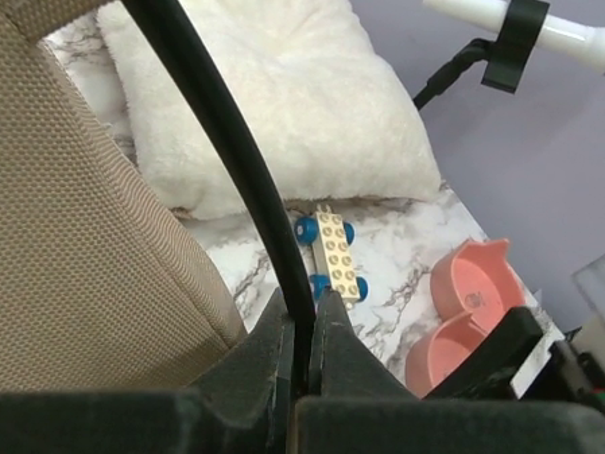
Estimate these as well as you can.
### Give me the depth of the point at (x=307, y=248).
553 mm

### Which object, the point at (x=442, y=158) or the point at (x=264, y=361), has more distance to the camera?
The point at (x=442, y=158)

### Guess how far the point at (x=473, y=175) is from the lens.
764 mm

